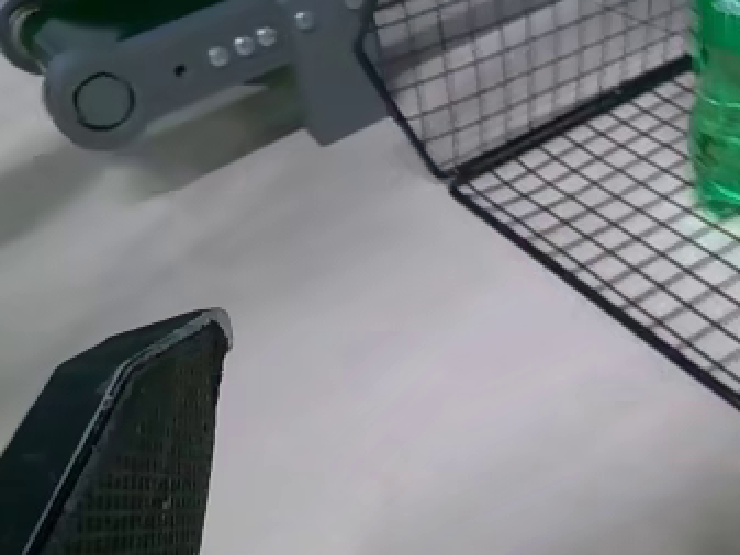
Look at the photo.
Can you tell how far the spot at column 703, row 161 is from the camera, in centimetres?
Maybe 28.6 centimetres.

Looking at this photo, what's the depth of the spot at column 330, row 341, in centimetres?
Somewhere near 28.4 centimetres.

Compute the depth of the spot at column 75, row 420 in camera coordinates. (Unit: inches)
Estimated at 2.8 inches.

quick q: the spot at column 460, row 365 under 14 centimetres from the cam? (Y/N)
N.

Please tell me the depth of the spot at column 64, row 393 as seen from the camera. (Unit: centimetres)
Looks like 7.5 centimetres.

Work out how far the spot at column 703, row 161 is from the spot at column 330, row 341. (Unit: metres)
~0.139 metres

